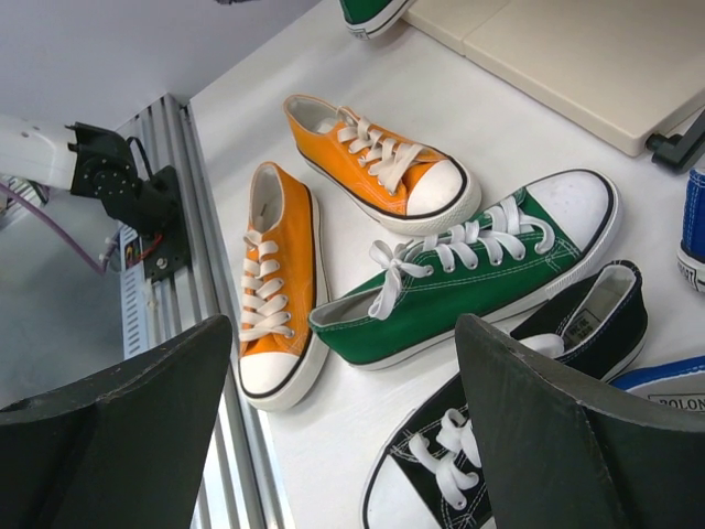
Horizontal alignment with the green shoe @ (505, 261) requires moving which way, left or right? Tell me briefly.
Right, that's it.
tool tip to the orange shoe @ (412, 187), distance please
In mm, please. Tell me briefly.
269 mm in a straight line.
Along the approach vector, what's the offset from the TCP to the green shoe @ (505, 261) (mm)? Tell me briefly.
Estimated 132 mm.
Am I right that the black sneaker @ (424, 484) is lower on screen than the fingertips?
Yes.
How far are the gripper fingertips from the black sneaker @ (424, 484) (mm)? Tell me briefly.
roughly 188 mm
